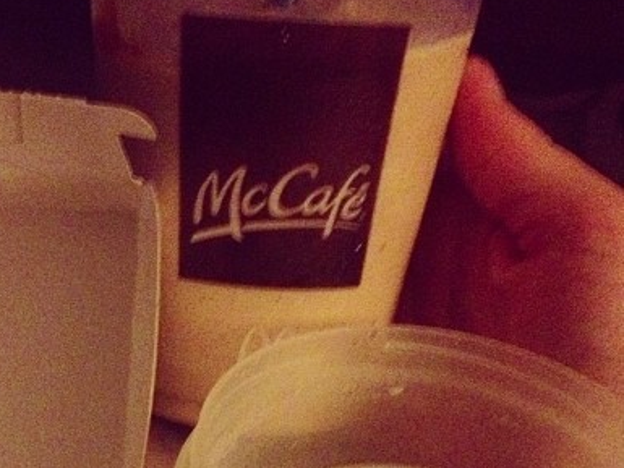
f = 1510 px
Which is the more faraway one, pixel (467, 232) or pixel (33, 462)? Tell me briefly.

pixel (467, 232)

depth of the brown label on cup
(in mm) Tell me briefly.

Around 301 millimeters.

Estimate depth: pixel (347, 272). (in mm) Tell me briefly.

322 millimeters from the camera.

